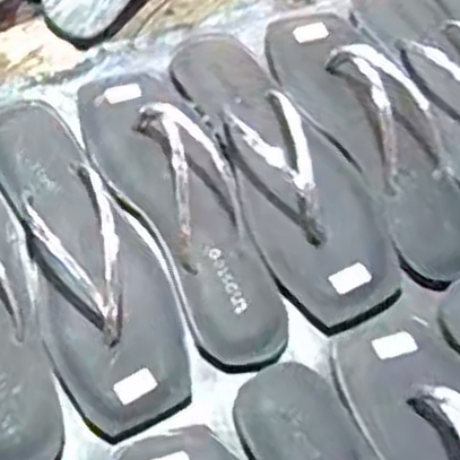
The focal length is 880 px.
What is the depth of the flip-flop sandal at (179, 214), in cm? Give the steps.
Edges: (112, 77), (273, 362)
True size: about 22.9 cm
Size in the image = sqrt((273 - 112)^2 + (362 - 77)^2) = 327 px
Distance = focal length * true size / size in the image = 880 * 22.9 / 327 = 61.6 cm
